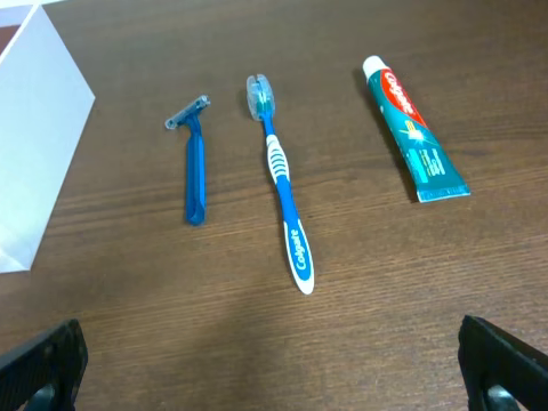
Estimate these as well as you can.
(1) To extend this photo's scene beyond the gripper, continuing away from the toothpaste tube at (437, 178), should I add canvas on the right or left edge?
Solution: left
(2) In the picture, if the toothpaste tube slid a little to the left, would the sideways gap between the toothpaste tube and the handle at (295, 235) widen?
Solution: no
